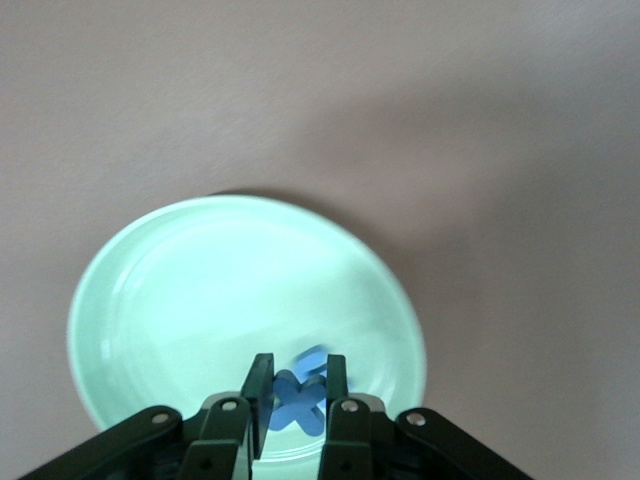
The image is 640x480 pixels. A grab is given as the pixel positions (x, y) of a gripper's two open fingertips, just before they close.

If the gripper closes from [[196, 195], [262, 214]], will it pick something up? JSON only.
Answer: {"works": false, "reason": "too_narrow"}

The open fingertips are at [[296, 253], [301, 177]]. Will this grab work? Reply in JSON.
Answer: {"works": true}

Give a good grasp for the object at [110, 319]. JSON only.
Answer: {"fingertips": [[224, 169], [233, 237]]}

